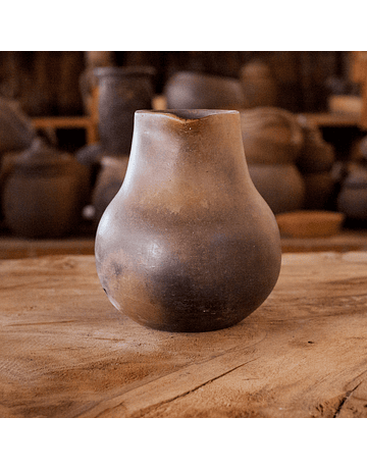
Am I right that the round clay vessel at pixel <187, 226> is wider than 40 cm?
No.

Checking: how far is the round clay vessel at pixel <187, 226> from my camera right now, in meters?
About 0.846 m from the camera.

